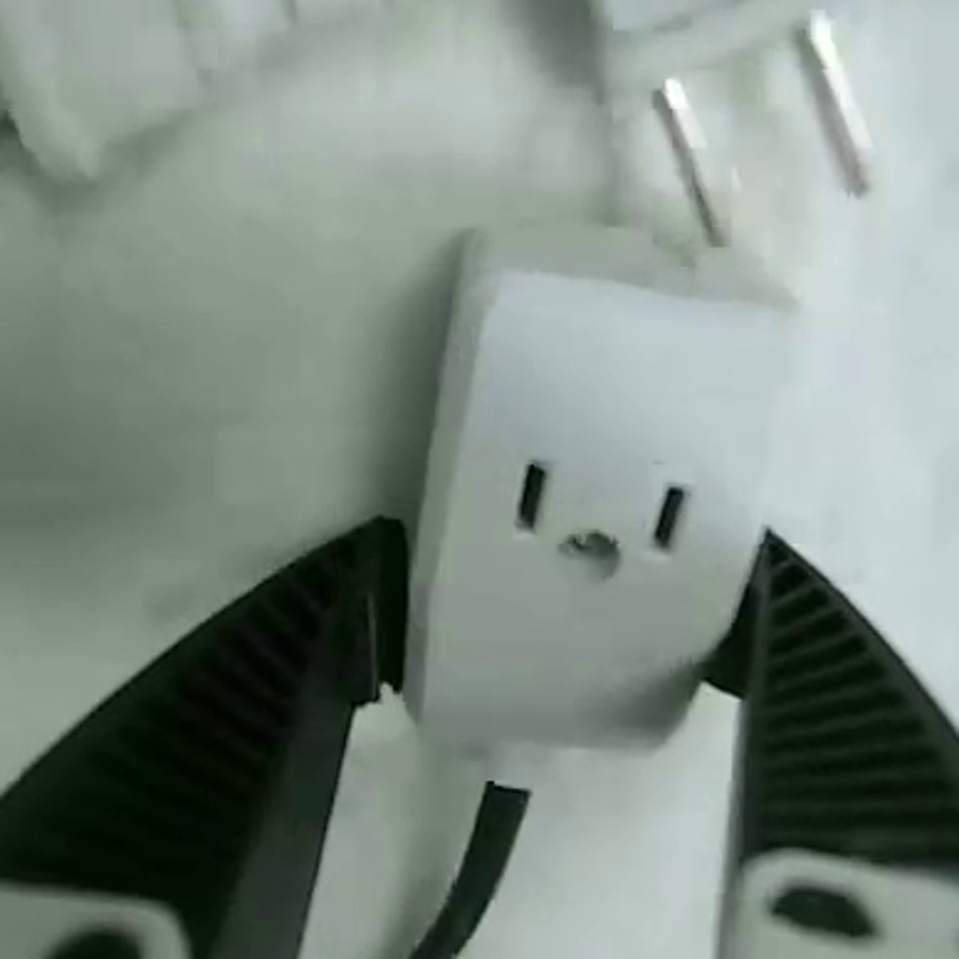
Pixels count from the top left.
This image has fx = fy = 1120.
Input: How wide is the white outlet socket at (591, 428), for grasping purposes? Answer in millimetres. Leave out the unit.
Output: 32
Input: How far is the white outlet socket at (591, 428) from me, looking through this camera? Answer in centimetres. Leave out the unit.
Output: 10.3
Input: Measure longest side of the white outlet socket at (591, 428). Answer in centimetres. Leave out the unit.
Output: 5.3
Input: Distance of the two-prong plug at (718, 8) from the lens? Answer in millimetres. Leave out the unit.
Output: 96
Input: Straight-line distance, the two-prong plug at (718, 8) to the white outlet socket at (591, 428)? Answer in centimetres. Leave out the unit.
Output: 3.8
